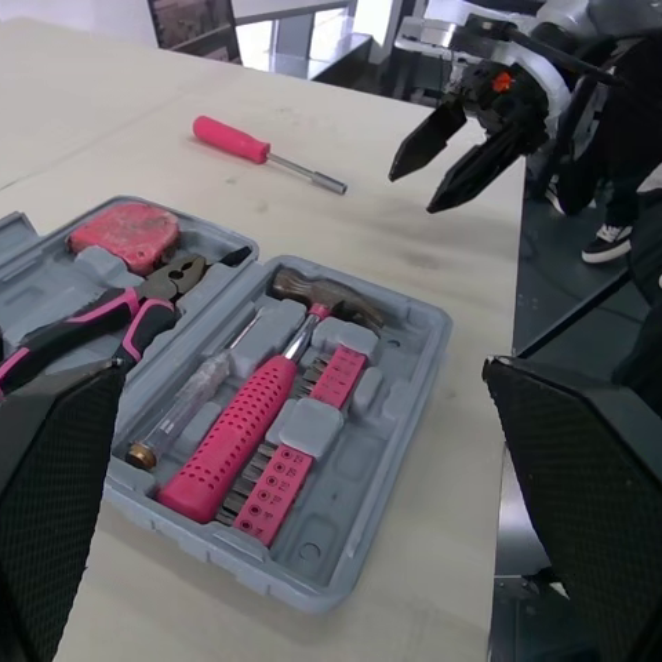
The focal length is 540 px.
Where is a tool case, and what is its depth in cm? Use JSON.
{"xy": [35, 282], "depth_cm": 31.0}
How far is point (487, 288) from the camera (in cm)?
37.7
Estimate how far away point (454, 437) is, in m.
0.269
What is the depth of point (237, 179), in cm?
47.5
